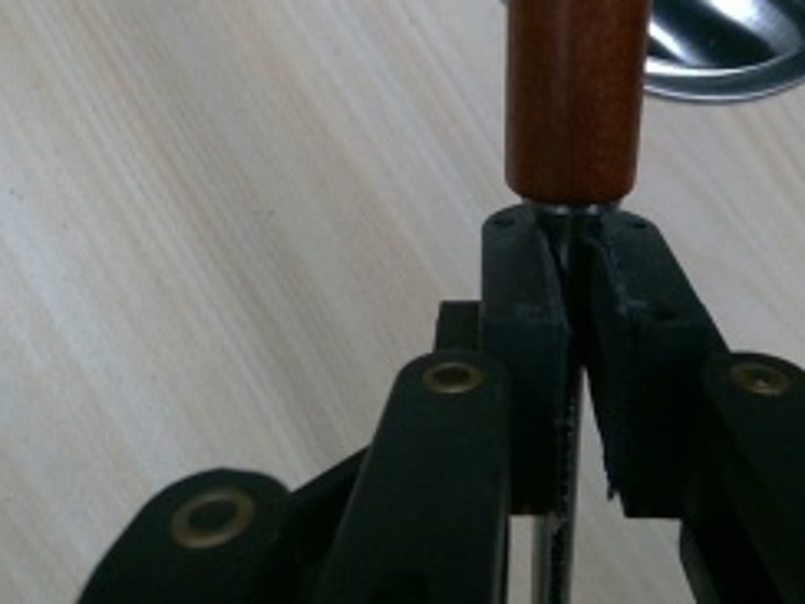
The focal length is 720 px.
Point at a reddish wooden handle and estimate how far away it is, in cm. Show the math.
Position in the image: (582, 8)
Opposite edges: (510, 13), (649, 15)
Size in pixels = √((649 − 510)² + (15 − 13)²) = 139 px
Physical size ≈ 1.6 cm
Distance = focal length × physical size ÷ size in pixels = 720 × 1.6 ÷ 139 = 8.3 cm
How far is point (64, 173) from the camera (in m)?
0.172
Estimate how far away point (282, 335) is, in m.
0.175
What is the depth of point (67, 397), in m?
0.163
